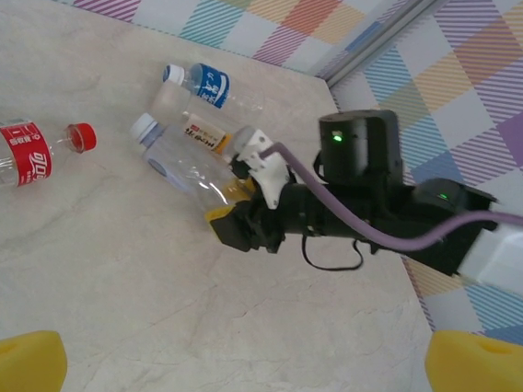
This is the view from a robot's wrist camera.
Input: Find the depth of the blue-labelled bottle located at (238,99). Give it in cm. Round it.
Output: Close to 64 centimeters.
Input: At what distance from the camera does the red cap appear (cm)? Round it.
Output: It's about 38 centimeters away.
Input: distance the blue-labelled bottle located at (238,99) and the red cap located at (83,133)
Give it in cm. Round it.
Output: roughly 32 centimeters
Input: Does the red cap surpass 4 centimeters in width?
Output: Nope
